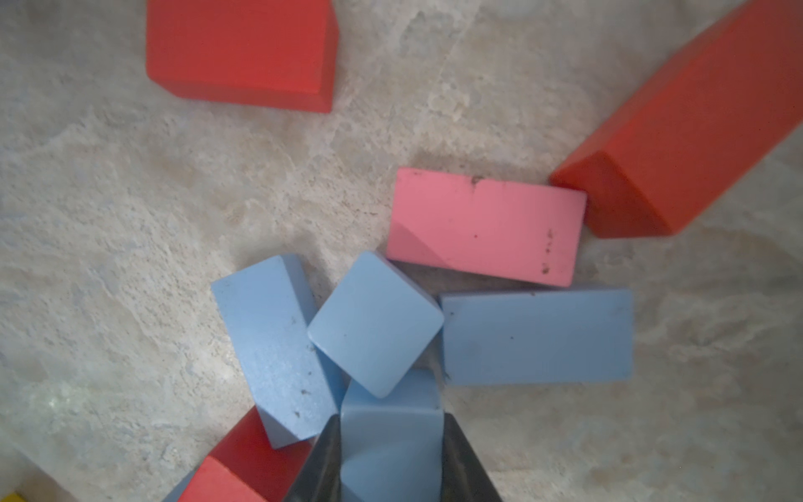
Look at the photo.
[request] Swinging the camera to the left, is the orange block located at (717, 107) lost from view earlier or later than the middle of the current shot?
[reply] Earlier
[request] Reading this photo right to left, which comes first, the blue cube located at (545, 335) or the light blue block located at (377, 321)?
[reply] The blue cube
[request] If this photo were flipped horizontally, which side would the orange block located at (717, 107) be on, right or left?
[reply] Left
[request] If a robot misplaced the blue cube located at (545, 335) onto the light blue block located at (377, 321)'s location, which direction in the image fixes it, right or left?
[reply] Right
